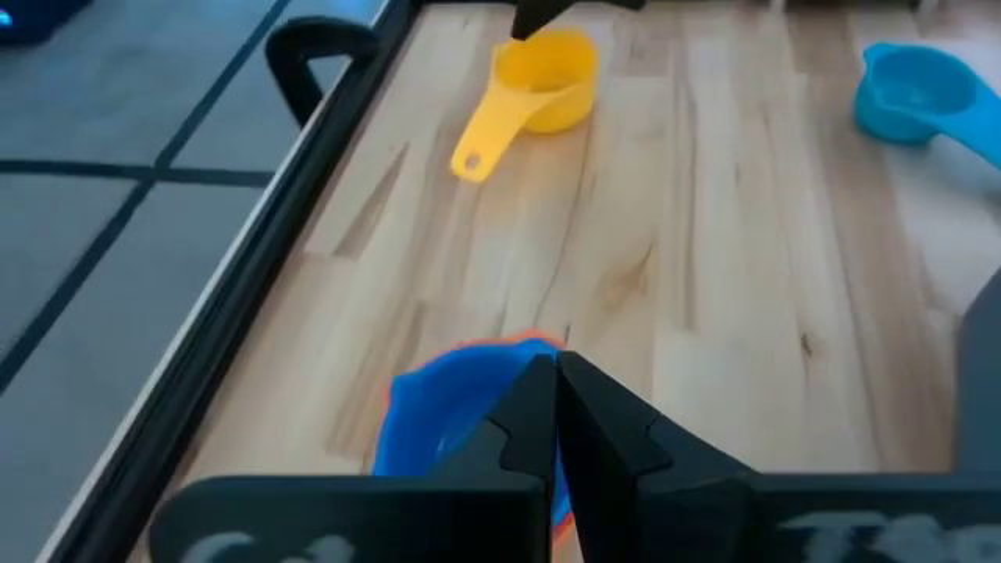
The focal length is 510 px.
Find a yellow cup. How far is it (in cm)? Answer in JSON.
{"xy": [543, 69], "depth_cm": 36.2}
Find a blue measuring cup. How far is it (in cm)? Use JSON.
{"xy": [923, 99], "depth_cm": 32.5}
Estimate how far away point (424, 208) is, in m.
0.341
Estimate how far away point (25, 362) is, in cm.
125.3
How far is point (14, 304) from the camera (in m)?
1.372
